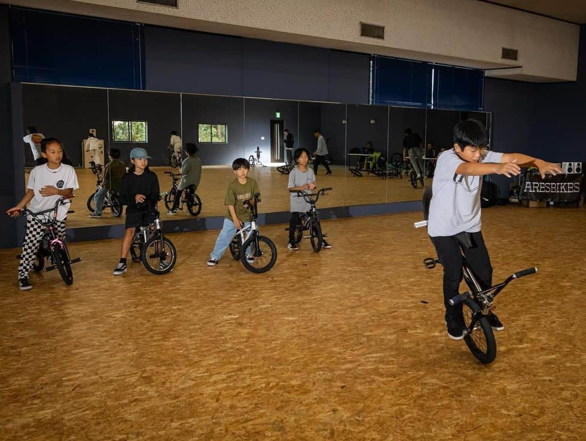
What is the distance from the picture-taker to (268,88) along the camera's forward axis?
10076 mm

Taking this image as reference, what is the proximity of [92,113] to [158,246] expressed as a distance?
297 centimetres

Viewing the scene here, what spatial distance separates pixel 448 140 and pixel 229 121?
5.57 m

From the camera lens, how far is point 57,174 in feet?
18.3

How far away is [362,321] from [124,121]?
5.34 meters

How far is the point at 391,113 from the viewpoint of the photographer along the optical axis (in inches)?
474

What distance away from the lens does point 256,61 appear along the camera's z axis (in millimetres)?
9860

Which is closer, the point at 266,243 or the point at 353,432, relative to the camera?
the point at 353,432

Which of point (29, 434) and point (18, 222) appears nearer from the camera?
point (29, 434)

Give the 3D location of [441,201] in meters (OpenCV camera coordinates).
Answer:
(0.97, -0.12, 3.78)

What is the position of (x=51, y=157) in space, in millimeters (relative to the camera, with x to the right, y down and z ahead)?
(-2305, -598, 5498)

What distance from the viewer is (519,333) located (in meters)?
4.46

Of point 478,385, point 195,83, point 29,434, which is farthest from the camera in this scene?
point 195,83

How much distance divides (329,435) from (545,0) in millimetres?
11206

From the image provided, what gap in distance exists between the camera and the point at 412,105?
490 inches

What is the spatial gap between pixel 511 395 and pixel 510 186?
11684mm

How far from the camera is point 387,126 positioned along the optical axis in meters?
12.0

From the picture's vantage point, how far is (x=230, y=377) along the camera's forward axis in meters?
3.60

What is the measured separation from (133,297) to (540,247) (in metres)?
5.63

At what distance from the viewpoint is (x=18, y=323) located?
4637 millimetres

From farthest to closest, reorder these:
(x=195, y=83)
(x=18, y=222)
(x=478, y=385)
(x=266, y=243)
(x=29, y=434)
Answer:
1. (x=195, y=83)
2. (x=18, y=222)
3. (x=266, y=243)
4. (x=478, y=385)
5. (x=29, y=434)

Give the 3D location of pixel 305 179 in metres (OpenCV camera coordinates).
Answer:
(0.16, -0.53, 7.58)

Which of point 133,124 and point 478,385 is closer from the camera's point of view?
point 478,385
